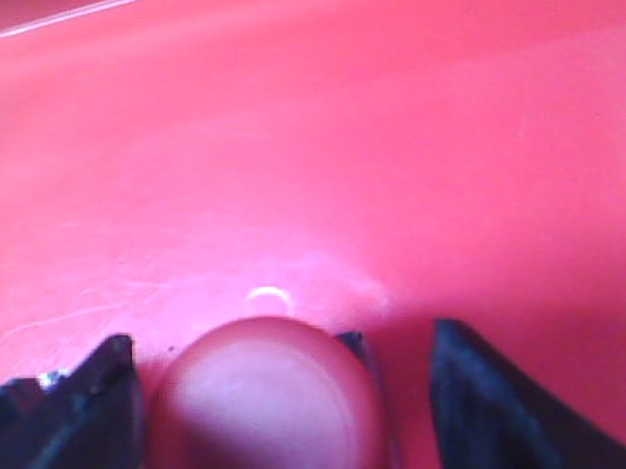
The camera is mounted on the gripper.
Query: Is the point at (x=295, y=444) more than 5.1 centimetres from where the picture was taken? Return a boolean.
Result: True
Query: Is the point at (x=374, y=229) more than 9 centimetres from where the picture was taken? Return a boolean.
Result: True
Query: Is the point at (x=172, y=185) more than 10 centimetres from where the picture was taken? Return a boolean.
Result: True
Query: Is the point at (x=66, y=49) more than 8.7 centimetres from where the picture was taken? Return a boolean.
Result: True
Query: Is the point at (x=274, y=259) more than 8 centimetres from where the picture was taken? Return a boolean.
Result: True
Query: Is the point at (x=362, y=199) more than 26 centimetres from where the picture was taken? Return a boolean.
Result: False
